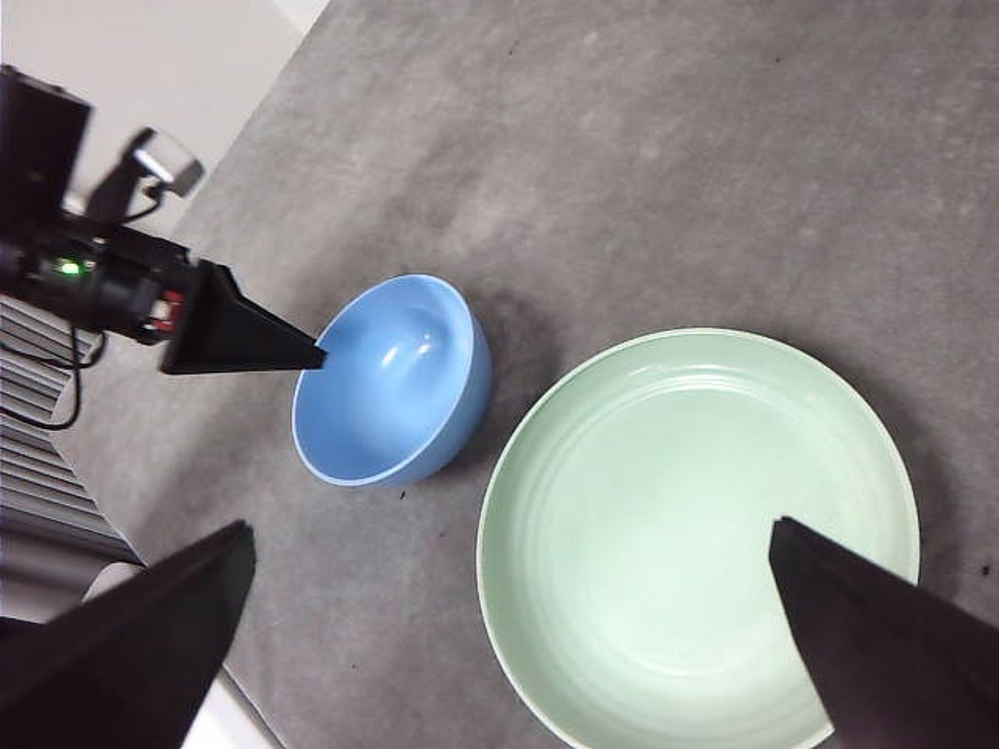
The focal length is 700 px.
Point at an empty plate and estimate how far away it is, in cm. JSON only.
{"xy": [696, 529], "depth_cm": 32.9}
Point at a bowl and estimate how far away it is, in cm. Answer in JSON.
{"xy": [383, 383], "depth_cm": 47.3}
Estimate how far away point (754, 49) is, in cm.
43.9
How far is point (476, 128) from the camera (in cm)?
55.6
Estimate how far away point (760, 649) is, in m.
0.295
